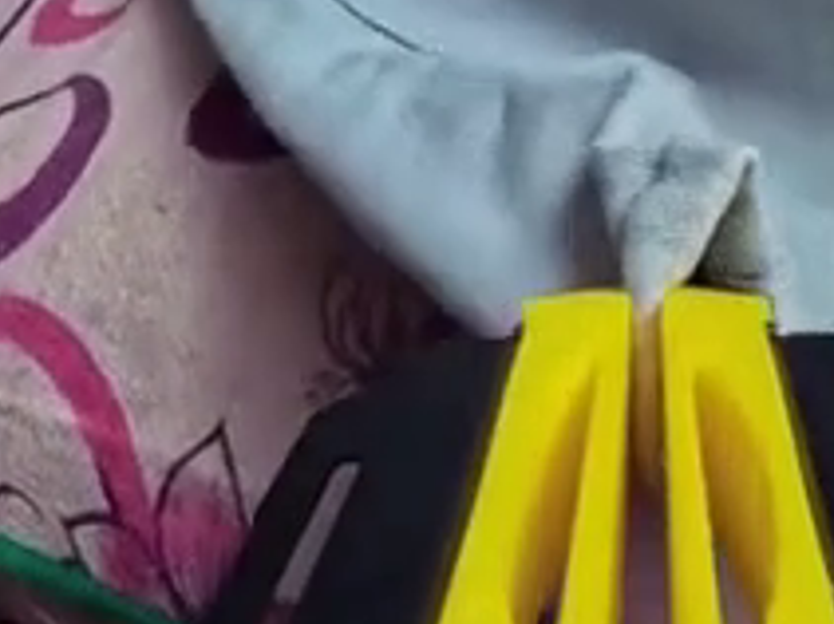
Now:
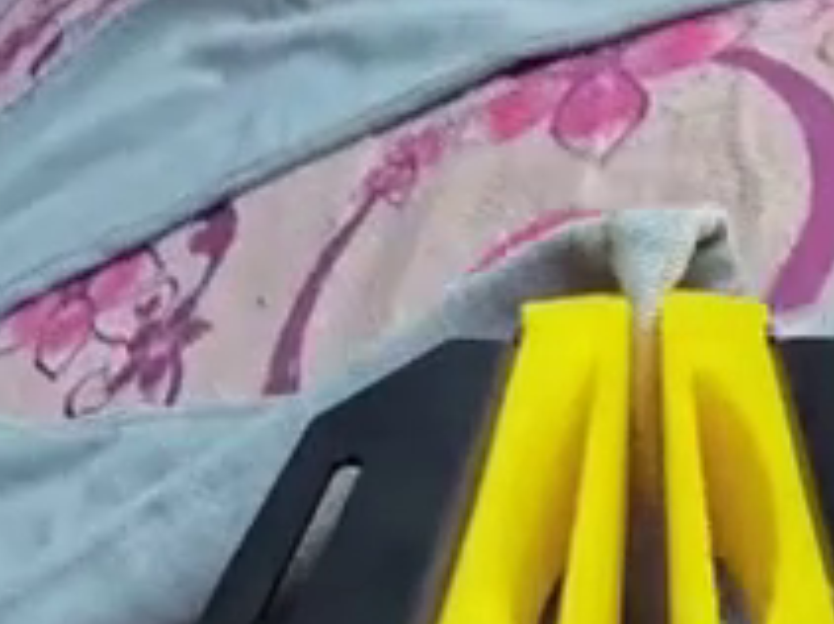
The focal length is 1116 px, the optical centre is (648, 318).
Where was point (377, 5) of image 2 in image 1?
out of view
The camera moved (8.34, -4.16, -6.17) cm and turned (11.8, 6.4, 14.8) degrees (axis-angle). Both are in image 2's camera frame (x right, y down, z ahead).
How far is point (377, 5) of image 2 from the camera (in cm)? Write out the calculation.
Same point in image 1: out of view, so can't triangulate
Depth ≈ 60.9 cm
